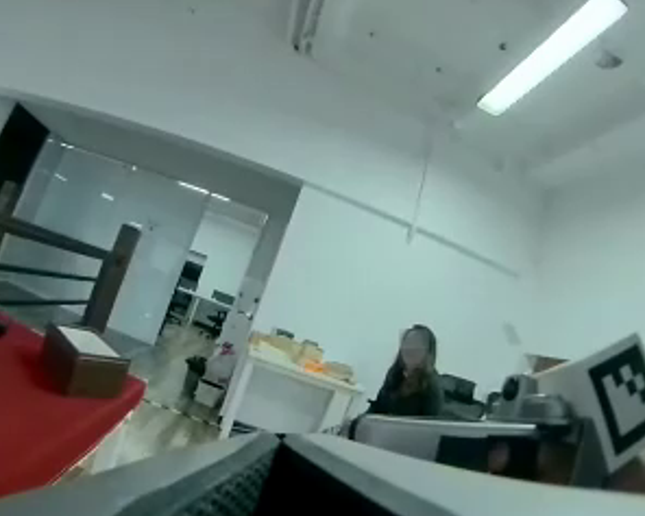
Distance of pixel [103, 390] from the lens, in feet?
around 1.9 ft
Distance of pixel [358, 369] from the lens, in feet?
around 9.2 ft
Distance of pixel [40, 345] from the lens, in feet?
around 2.2 ft
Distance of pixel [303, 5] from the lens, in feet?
around 8.0 ft
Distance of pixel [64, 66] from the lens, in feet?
around 7.9 ft
